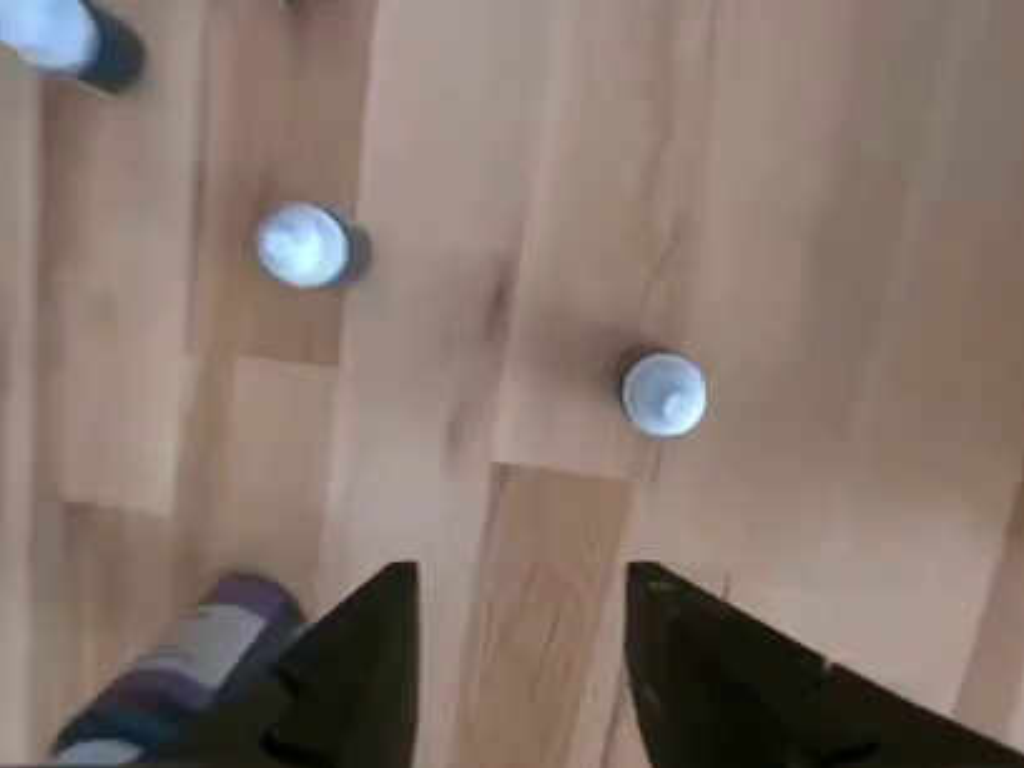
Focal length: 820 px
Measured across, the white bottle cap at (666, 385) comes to 1.9 cm.
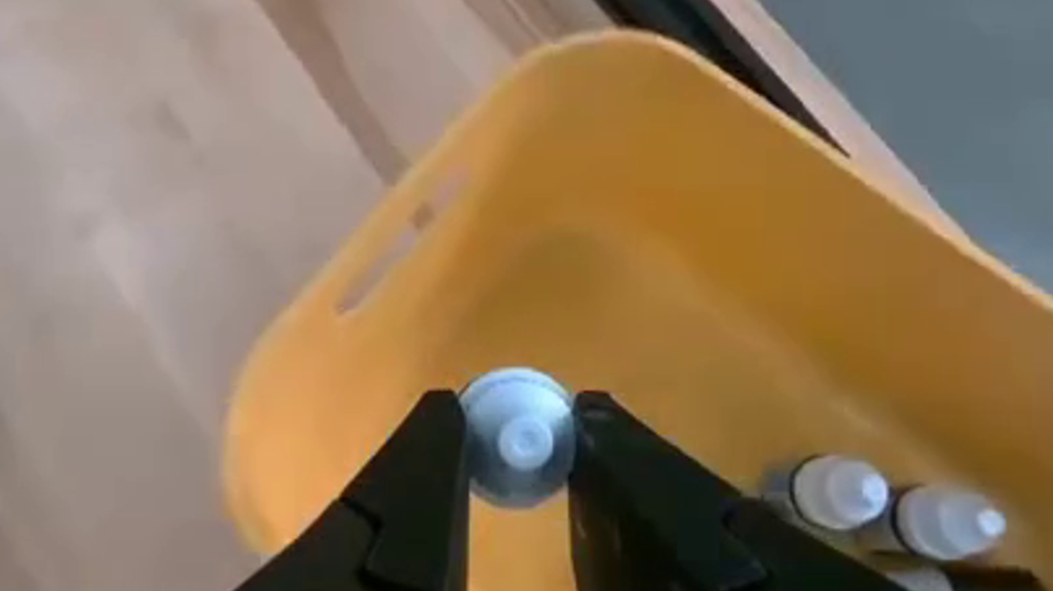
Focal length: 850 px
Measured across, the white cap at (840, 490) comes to 2.3 cm.
